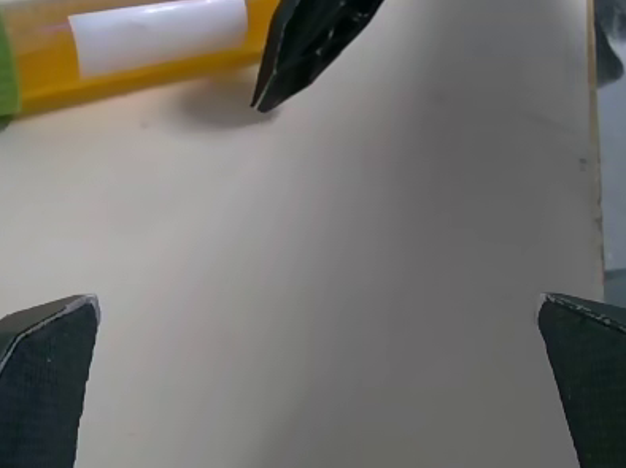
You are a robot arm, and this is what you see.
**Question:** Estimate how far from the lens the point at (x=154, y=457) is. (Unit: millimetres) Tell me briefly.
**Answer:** The point at (x=154, y=457) is at a depth of 130 millimetres.

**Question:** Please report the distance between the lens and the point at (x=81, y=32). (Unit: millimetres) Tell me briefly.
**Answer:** The range from the camera to the point at (x=81, y=32) is 178 millimetres.

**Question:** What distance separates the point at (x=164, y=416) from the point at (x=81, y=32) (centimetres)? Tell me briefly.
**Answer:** The point at (x=164, y=416) and the point at (x=81, y=32) are 11 centimetres apart.

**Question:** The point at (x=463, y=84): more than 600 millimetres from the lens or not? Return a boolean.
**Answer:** False

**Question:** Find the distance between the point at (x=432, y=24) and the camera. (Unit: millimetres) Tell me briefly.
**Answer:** The point at (x=432, y=24) has a depth from the camera of 265 millimetres.

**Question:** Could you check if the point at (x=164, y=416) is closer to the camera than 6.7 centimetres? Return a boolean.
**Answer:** False

